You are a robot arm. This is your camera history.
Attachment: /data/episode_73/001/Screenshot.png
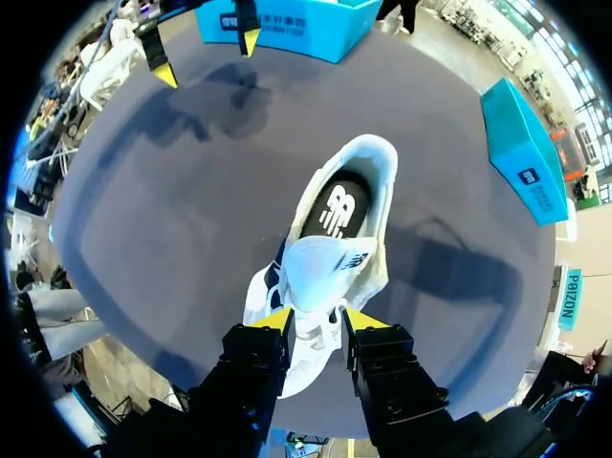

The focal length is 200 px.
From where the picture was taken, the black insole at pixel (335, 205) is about twenty-one centimetres away.
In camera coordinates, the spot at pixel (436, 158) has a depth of twenty-nine centimetres.
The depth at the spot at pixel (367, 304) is twenty-five centimetres.
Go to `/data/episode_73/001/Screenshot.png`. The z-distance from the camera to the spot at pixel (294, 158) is twenty-six centimetres.
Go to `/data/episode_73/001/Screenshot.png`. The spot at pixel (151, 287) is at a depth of twenty centimetres.
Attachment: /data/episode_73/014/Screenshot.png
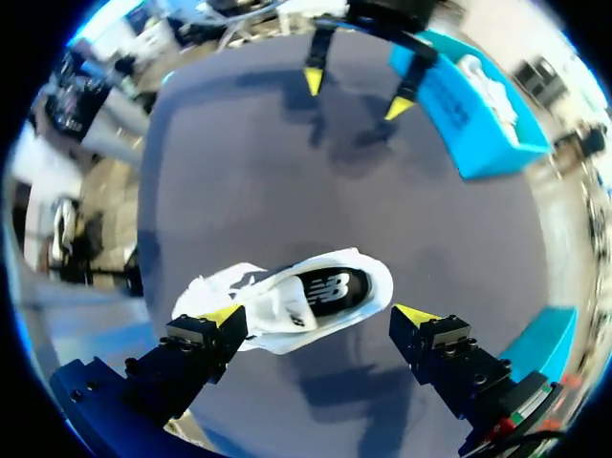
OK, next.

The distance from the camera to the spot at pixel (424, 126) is thirty-three centimetres.
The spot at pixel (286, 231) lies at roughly twenty-eight centimetres from the camera.
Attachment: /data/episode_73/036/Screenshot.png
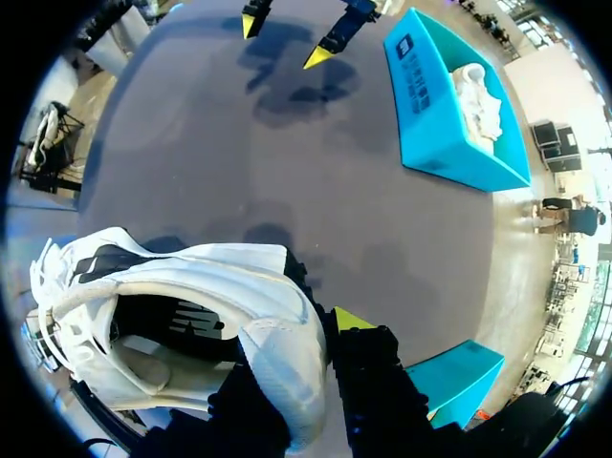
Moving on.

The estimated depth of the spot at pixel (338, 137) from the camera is twenty-nine centimetres.
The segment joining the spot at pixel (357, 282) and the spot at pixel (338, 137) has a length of twenty-three centimetres.
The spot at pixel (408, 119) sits twenty-eight centimetres from the camera.
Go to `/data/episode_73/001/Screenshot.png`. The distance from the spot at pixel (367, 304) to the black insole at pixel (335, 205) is fourteen centimetres.
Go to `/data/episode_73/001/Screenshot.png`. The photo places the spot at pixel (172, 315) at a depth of twenty-one centimetres.
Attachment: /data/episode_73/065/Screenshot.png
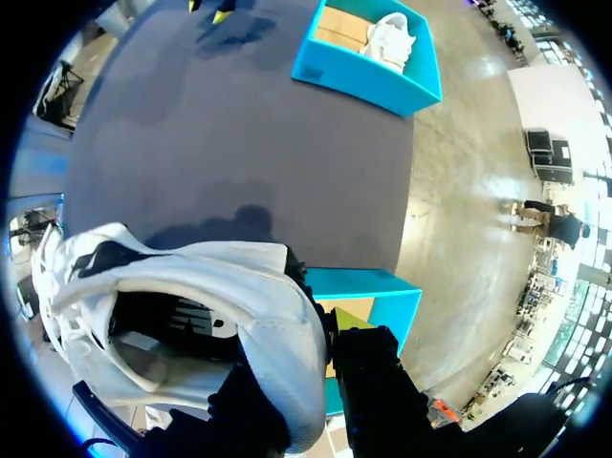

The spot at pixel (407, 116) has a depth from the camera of forty-four centimetres.
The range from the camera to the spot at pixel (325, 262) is forty-three centimetres.
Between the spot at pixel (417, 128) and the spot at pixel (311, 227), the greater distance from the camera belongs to the spot at pixel (417, 128).
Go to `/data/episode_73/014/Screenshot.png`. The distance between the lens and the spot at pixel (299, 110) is thirty-two centimetres.
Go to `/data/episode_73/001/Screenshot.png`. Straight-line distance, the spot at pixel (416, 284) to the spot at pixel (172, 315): thirty-five centimetres.
